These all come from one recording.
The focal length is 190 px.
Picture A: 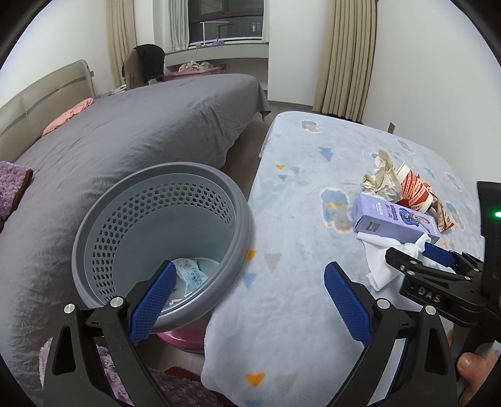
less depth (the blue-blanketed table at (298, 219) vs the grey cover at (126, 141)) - the blue-blanketed table
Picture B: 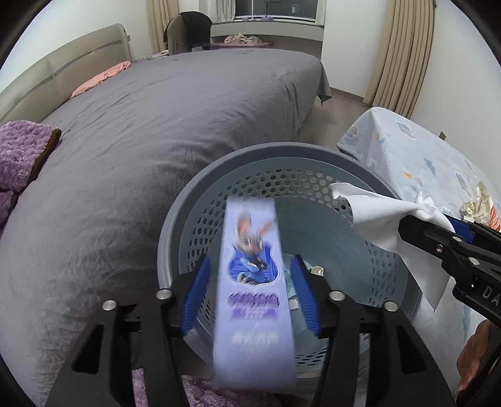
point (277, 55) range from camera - 719mm
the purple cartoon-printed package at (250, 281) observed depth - 105mm
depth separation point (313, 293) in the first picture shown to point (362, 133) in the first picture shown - 287mm
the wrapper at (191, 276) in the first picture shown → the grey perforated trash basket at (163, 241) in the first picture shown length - 99mm
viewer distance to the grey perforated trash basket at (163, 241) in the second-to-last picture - 389mm
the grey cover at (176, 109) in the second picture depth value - 298mm
